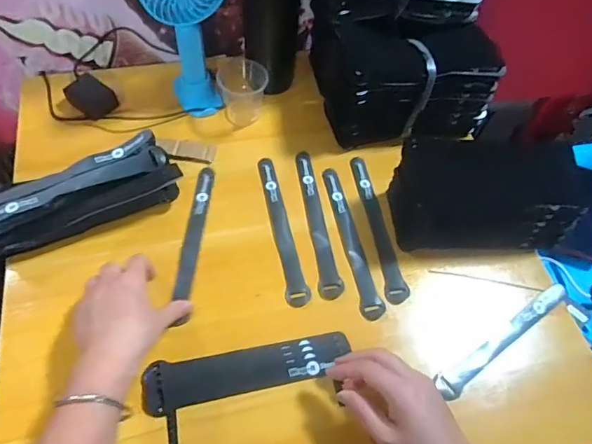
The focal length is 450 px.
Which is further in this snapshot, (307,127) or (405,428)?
(307,127)

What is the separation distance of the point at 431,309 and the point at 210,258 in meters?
0.256

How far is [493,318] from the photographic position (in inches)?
20.31

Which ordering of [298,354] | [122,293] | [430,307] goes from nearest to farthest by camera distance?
1. [122,293]
2. [298,354]
3. [430,307]

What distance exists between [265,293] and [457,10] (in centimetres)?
45.5

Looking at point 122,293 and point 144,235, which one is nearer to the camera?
point 122,293

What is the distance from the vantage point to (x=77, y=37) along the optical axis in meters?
0.642

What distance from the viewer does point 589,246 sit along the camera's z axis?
0.703 meters

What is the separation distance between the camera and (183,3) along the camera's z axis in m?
0.523

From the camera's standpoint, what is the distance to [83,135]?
60.5cm

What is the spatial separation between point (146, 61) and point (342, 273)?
17.77 inches

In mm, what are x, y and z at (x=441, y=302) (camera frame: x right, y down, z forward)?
(165, 91, 513)

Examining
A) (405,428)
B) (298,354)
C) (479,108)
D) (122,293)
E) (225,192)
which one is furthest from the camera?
(479,108)

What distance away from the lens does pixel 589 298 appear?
0.657m

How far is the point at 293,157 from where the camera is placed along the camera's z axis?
23.34 inches

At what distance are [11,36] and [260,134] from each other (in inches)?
14.71

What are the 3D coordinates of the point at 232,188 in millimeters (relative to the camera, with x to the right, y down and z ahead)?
(-80, -42, 563)

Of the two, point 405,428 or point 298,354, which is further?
point 298,354

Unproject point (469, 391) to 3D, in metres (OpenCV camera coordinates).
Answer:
(0.193, 0.190, 0.507)

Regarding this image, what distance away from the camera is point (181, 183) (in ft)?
1.812

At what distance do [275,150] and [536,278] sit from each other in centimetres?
36.3

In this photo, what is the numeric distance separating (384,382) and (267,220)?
0.779 ft

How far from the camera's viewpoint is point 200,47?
575 mm
